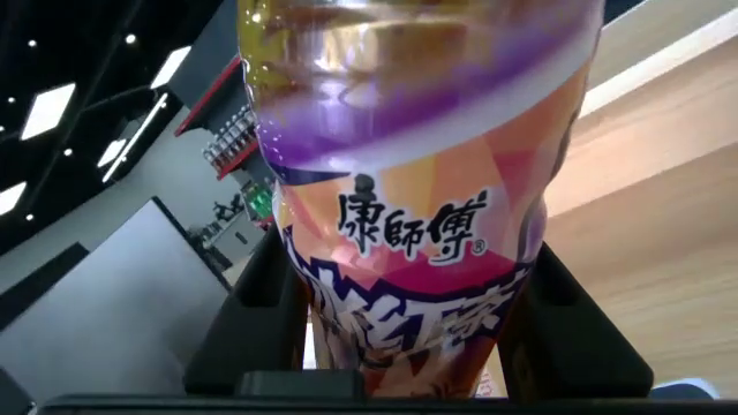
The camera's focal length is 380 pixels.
Query: Which is nearer to us in this shot, the surface at (314,220) or the surface at (87,284)?
Result: Pretty sure it's the surface at (314,220).
Query: I need to know if the surface at (138,84) is closer than 400 in to the camera. True or false?
Result: true
Query: the depth at the surface at (210,44)? (Unit: inches) No need to be exact.
Result: 84 in or so.
Query: What distance separates the surface at (706,74) from the camera? (Unit: inches) No need to be exact.
Result: The camera is 15 in from the surface at (706,74).
Query: I want to know how far the surface at (676,299) is from the camera. (Unit: inches) No need to be exact.
Result: 13 in, roughly.
